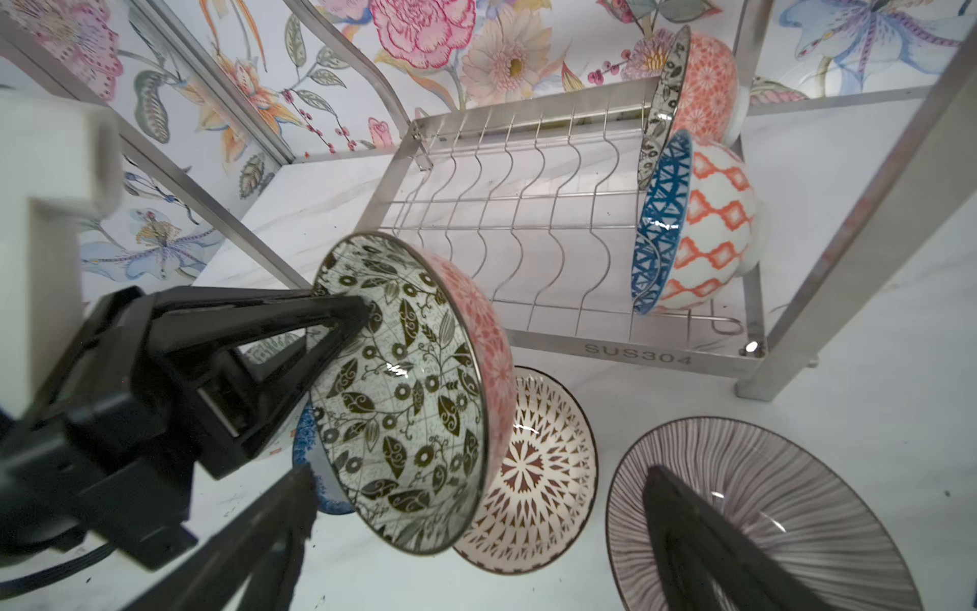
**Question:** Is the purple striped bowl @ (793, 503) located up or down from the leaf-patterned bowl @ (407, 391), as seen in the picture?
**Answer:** Down

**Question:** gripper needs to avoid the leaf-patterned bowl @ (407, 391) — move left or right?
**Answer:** Right

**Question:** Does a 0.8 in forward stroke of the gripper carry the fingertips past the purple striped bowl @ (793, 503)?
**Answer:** No

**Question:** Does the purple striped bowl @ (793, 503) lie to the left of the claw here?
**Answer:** No

